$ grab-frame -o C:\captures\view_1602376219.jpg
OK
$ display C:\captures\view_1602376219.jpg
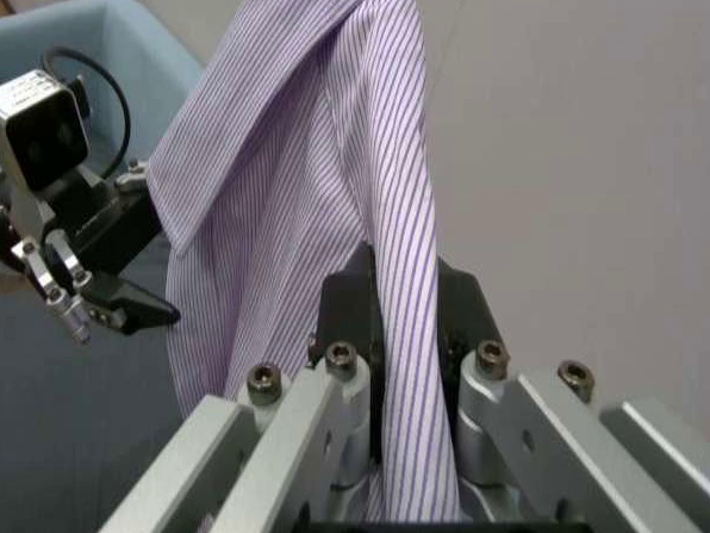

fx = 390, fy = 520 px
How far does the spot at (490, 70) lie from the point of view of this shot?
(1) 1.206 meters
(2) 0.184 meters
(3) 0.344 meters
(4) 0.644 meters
4
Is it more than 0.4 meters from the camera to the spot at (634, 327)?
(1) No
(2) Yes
2
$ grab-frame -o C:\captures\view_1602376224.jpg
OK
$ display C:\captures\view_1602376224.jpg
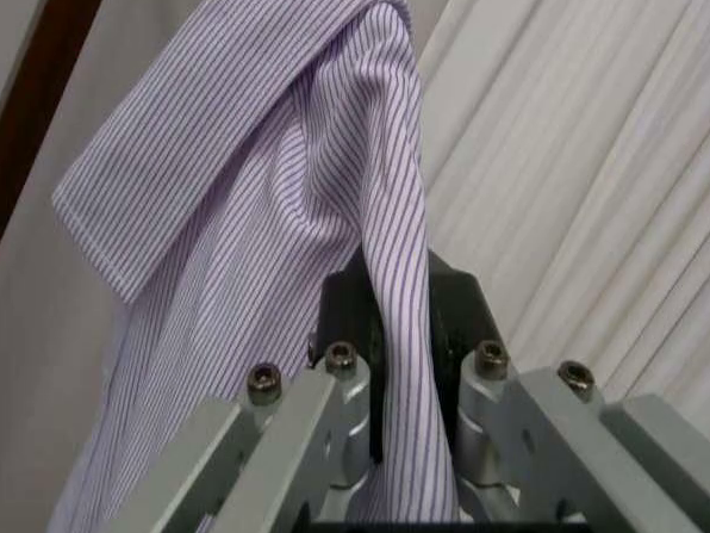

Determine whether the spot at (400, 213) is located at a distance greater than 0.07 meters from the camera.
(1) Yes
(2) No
1
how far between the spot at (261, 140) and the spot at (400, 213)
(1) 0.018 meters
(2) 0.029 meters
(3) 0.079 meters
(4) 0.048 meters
3
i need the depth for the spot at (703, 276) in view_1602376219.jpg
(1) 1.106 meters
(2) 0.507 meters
2
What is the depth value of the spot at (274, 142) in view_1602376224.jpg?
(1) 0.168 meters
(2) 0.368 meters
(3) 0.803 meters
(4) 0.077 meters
1
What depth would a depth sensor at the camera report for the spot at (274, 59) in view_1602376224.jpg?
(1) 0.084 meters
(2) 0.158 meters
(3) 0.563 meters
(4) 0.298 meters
2
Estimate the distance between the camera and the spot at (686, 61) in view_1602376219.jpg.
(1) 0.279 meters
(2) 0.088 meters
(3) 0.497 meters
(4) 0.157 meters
3
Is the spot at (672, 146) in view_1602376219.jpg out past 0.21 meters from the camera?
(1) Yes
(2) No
1
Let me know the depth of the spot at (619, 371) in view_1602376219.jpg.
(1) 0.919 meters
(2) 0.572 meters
2
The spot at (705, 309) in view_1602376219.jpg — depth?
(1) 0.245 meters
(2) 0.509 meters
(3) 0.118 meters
2
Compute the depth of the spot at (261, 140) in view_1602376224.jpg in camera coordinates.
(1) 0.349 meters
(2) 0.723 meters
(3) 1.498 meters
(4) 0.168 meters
4
